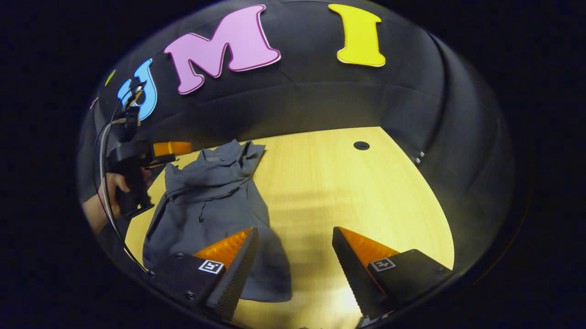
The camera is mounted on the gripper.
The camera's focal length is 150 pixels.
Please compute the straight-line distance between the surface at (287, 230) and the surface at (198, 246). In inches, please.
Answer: 8.7 inches
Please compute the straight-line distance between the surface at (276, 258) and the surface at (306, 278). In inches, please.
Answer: 2.7 inches
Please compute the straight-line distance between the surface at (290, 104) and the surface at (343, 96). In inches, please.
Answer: 7.2 inches
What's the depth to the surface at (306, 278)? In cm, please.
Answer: 18.8 centimetres
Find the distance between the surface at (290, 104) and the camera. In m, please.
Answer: 0.450 metres
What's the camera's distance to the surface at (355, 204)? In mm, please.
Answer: 292 millimetres
